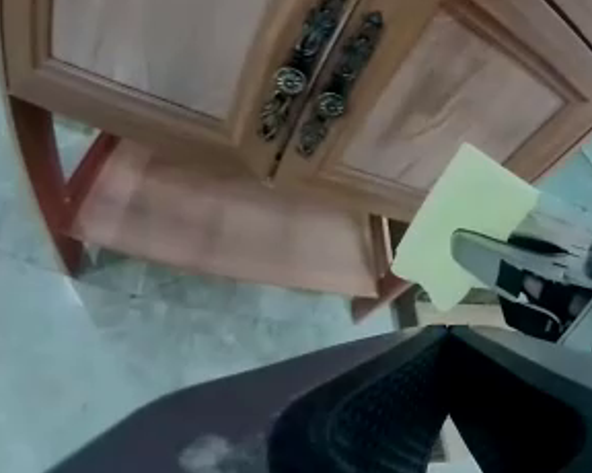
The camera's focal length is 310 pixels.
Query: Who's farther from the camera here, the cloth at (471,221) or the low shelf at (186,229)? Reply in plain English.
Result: Seen from the camera, of the cloth at (471,221) and the low shelf at (186,229) the further one is the low shelf.
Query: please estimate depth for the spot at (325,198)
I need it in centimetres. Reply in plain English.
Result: The spot at (325,198) has a depth from the camera of 33.3 cm.
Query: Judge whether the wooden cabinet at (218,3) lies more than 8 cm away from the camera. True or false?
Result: True
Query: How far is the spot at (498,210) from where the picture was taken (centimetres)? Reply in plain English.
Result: Looking through the camera, the spot at (498,210) is about 20.0 cm away.
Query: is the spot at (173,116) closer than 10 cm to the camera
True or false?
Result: False
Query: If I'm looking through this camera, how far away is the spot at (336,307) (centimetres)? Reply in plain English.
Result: Along the camera's viewing axis, the spot at (336,307) is 70.1 cm out.
